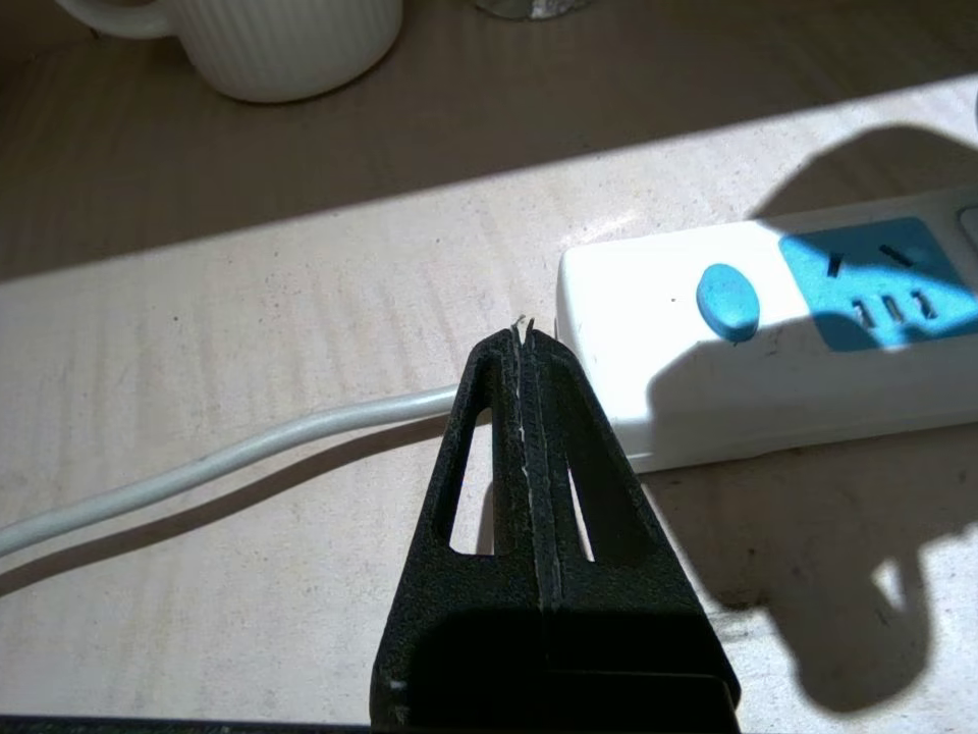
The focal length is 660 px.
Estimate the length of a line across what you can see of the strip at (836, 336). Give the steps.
Real size ≈ 5.1 cm
Edge pixels: (818, 211), (851, 438)
Apparent size = sqrt((851 - 818)^2 + (438 - 211)^2) = 229 px
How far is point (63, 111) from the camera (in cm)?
28.2
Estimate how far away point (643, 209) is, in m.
0.206
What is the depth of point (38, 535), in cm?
17.3
